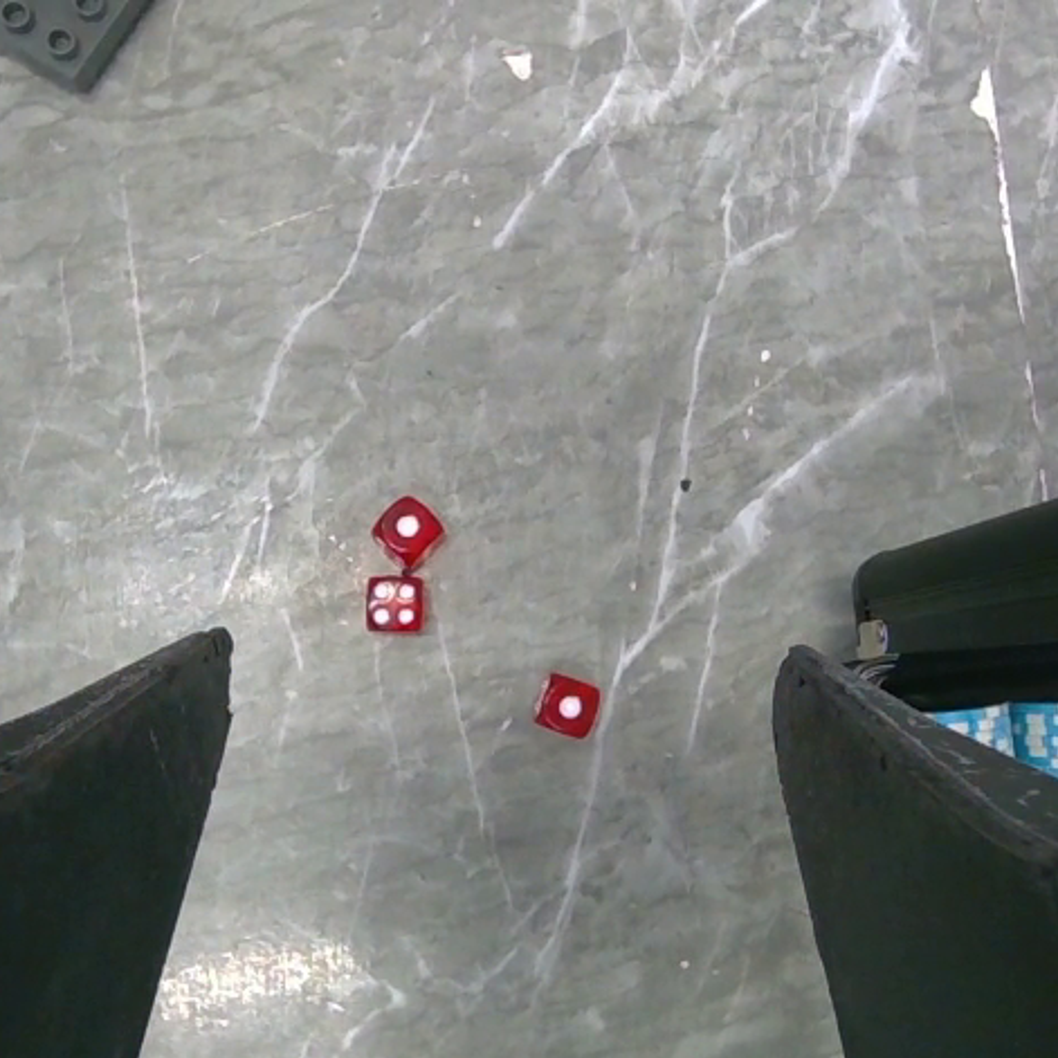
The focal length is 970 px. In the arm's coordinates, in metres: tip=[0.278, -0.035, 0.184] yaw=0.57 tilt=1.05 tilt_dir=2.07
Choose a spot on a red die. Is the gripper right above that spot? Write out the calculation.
Red die: at (571, 697)
Spot straight below the gripper: (454, 678)
Offset right in the image ≈ 0.036 m
Offset up in the image ≈ -0.007 m
Image right, in the arm's axes = (cos(yaw), sin(yaw)) = (cos(0.57), sin(0.57)) = (0.842, 0.540)
Image up, in the arm's axes = (-sin(yaw), cos(yaw)) = (-0.540, 0.842)
Move = offset right × image right + offset up × image up = 0.036 × (0.842, 0.540) + (-0.007) × (-0.540, 0.842) = (0.034, 0.014) m
New position = tip + move = (0.278, -0.035) + (0.034, 0.014) = (0.312, -0.021) m
Length of the move = √(0.034² + 0.014²) = 0.037 m
Lined up (within 0.02 m)? 0.037 ≥ 0.02, so no
